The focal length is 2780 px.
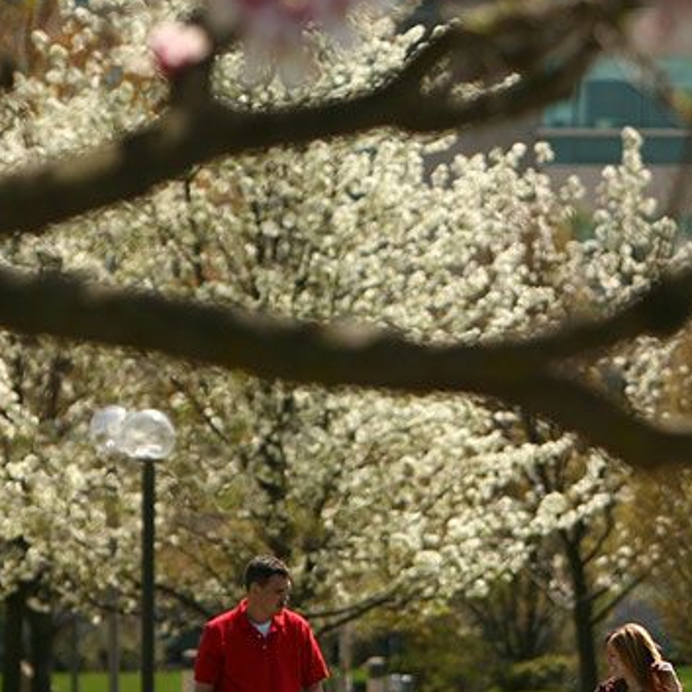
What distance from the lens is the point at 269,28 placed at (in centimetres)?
442

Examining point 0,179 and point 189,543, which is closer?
point 0,179

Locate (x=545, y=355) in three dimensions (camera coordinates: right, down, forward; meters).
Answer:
(0.32, 0.02, 4.51)

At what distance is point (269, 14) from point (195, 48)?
94 centimetres

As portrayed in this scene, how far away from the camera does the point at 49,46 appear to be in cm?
2570

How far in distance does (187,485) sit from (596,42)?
2129cm

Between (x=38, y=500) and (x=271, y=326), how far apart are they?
2216 cm

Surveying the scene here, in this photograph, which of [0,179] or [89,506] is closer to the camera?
[0,179]

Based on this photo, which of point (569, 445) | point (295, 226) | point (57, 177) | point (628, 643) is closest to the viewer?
point (57, 177)

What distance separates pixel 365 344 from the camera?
14.7 ft

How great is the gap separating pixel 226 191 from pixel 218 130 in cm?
2087

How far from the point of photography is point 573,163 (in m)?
52.9

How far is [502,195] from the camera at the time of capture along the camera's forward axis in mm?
27712

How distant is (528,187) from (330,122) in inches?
925

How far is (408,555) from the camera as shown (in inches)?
1034

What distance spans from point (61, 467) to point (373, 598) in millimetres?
3231

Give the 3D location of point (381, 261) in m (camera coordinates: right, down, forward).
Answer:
(0.33, -0.79, 25.88)

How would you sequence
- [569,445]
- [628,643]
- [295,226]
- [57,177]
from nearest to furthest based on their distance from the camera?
[57,177], [628,643], [295,226], [569,445]

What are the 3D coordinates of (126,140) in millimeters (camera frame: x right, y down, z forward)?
(-376, -353, 4754)

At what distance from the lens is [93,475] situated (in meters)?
26.5

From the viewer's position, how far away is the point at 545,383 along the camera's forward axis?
14.7 ft

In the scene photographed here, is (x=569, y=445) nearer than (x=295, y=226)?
No

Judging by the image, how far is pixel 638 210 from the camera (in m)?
35.0
